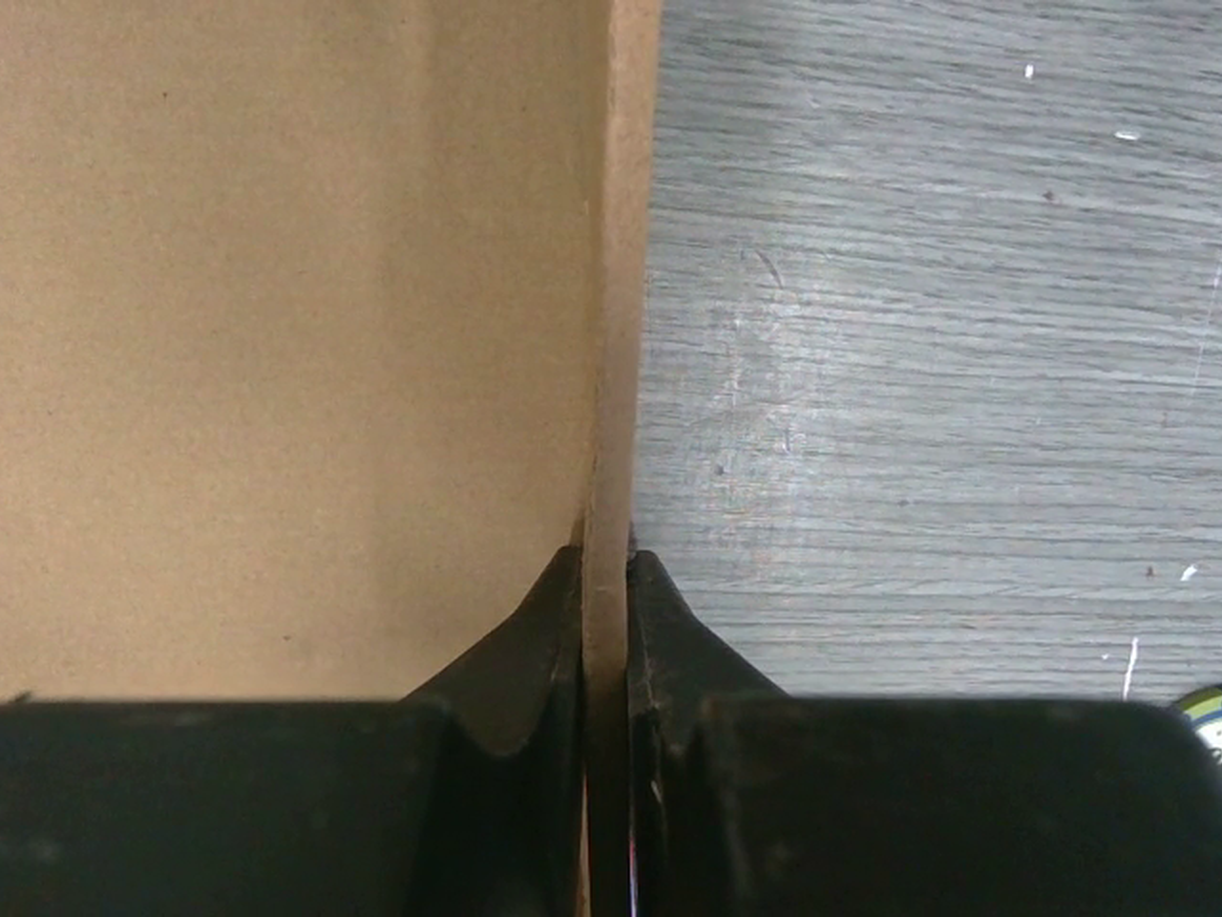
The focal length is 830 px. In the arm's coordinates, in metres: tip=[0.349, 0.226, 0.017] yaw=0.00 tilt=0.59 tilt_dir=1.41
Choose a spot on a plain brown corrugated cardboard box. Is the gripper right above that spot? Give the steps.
Plain brown corrugated cardboard box: pixel (216, 253)
Spot straight below the gripper: (601, 559)
Error right in the picture ≈ -0.059 m
Error up in the picture ≈ 0.056 m
Picture right, in the arm's axes = (cos(yaw), sin(yaw)) = (cos(0.00), sin(0.00)) = (1.000, 0.000)
Picture up, in the arm's axes = (-sin(yaw), cos(yaw)) = (0.000, 1.000)
Move = error right × picture right + error up × picture up = -0.059 × (1.000, 0.000) + 0.056 × (0.000, 1.000) = (-0.059, 0.056) m
Target = tip + move = (0.349, 0.226) + (-0.059, 0.056) = (0.290, 0.282) m
Distance to move = √((-0.059)² + 0.056²) = 0.081 m
Lined up (within 0.02 m)? 0.081 ≥ 0.02, so no
